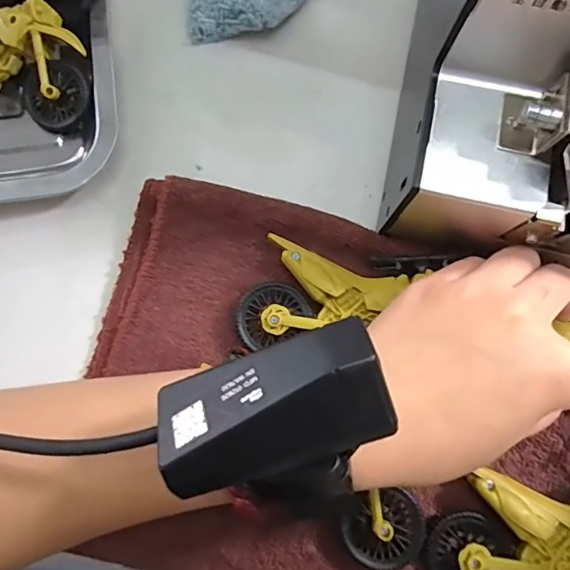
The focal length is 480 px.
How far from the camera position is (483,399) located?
178 millimetres

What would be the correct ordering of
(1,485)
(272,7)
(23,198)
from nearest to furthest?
1. (1,485)
2. (23,198)
3. (272,7)

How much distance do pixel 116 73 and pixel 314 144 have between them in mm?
121

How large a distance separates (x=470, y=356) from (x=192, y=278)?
141 millimetres

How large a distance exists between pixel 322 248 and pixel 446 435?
11.3 centimetres

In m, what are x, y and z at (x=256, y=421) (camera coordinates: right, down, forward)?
(-0.008, 0.038, 0.137)

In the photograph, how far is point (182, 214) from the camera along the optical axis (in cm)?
25.3

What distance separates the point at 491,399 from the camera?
17.8 centimetres

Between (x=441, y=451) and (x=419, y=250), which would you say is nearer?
(x=441, y=451)

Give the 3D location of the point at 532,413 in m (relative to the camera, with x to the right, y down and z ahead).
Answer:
(0.088, 0.045, 0.180)

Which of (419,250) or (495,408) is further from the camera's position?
(419,250)

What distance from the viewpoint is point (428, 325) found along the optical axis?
0.192m

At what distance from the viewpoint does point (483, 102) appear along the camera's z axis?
7.63 inches

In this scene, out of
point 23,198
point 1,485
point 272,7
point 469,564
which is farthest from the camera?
point 272,7

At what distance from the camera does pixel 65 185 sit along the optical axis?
253 mm

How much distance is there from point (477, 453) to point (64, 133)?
0.261m

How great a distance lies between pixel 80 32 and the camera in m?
0.266

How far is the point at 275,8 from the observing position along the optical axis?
275 millimetres

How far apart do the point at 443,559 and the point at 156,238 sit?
0.673 feet

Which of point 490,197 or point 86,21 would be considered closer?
point 490,197

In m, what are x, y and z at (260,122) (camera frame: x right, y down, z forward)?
(-0.015, -0.096, 0.277)

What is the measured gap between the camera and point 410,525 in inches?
9.10

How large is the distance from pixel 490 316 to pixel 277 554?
0.147 meters
